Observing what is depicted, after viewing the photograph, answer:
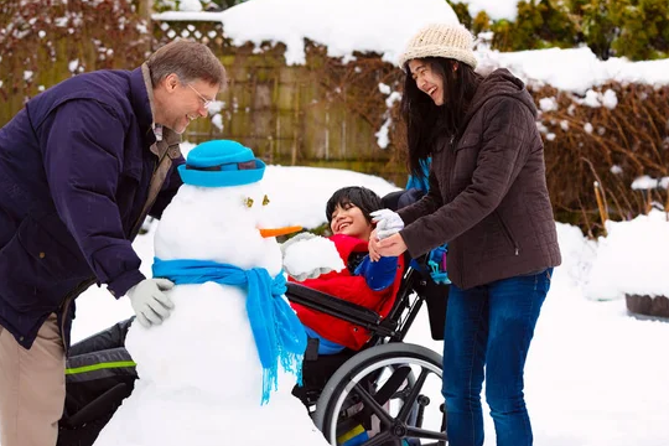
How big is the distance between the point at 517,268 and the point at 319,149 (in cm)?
577

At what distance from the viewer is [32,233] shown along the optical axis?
2308mm

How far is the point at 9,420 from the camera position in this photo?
2502mm

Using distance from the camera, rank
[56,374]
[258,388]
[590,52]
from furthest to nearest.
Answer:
1. [590,52]
2. [56,374]
3. [258,388]

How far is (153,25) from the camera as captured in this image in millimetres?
8448

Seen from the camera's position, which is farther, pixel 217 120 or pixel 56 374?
pixel 217 120

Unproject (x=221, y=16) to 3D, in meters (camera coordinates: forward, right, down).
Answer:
(8.26, -1.11, -2.02)

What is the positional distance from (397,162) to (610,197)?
6.54ft

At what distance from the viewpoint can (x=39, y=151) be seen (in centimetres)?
232

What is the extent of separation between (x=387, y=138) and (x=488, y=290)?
536 centimetres

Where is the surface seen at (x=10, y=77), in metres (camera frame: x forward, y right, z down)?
(8.47, -3.25, -1.46)

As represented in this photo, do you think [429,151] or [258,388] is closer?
[258,388]

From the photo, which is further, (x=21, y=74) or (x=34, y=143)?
(x=21, y=74)

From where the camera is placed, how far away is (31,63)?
27.5ft

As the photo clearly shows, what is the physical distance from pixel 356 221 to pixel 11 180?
1392mm

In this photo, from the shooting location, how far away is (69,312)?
2.54 meters

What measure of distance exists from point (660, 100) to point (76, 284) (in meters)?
6.36

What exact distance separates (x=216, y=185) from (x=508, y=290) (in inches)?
40.6

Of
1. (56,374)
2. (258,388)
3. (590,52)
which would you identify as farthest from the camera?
(590,52)

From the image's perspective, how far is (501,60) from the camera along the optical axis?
24.9 ft

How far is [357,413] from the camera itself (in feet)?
10.3

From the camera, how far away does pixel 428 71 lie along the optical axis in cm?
270

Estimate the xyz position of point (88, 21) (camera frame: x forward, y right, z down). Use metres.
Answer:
(8.31, -2.42, -1.98)
